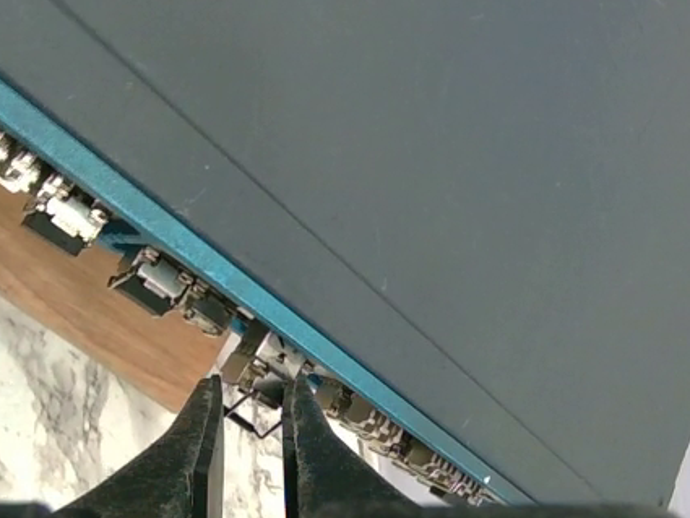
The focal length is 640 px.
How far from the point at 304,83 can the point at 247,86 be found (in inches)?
0.53

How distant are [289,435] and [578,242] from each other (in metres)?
0.125

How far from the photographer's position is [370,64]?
0.141 meters

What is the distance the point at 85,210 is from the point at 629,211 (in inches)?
6.72

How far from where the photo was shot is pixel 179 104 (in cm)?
11.1

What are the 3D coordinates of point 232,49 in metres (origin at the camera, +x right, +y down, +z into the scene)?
(-0.021, -0.038, 0.118)

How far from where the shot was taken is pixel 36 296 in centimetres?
36.1

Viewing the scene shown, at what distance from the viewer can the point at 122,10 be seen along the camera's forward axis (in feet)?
0.342

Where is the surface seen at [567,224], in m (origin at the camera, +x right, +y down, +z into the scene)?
(0.064, -0.010, 0.192)

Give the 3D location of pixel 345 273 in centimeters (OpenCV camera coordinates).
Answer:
(0.0, 0.3, 13.7)

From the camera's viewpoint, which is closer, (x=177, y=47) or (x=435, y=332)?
(x=177, y=47)

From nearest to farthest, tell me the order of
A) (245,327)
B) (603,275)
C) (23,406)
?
(245,327) < (603,275) < (23,406)

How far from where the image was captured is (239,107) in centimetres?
11.9

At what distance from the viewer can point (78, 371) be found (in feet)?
1.264

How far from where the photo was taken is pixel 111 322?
39.1 centimetres

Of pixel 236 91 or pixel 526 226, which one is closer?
pixel 236 91

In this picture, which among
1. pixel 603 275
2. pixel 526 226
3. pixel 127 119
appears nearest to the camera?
pixel 127 119

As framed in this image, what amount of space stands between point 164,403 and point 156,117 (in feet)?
1.113

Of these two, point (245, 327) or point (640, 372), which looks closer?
point (245, 327)

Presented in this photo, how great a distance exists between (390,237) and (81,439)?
0.317m

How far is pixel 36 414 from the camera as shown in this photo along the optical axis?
0.365 metres

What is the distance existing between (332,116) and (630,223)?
0.128 meters

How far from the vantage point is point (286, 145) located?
0.126 metres
